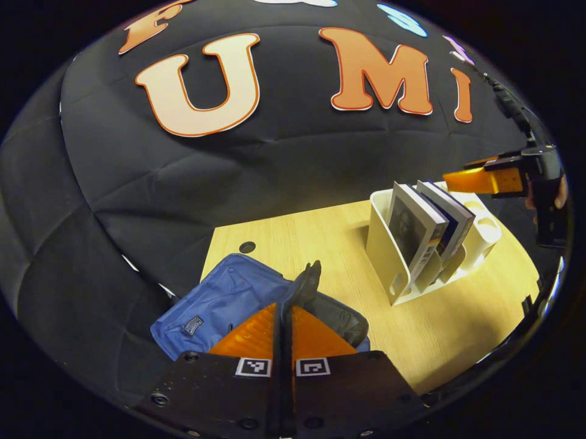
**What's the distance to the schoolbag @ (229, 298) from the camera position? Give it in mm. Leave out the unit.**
348

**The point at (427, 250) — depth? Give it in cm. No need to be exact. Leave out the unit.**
29

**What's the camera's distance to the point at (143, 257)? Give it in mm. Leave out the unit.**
602

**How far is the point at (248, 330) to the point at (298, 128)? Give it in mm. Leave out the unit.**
507

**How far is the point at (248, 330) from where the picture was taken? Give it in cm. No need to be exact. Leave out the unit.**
10

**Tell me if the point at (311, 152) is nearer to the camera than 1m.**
yep

